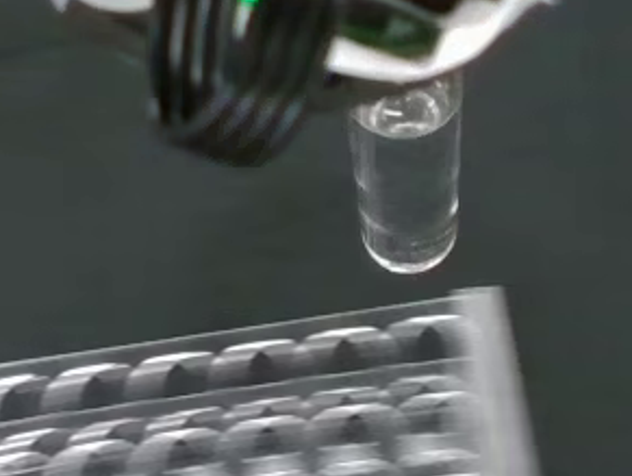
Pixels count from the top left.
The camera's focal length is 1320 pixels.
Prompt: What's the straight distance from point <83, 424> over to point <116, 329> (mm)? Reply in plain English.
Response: 41 mm

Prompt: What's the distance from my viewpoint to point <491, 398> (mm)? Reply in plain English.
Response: Its depth is about 364 mm.

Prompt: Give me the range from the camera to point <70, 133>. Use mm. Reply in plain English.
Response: Roughly 515 mm.

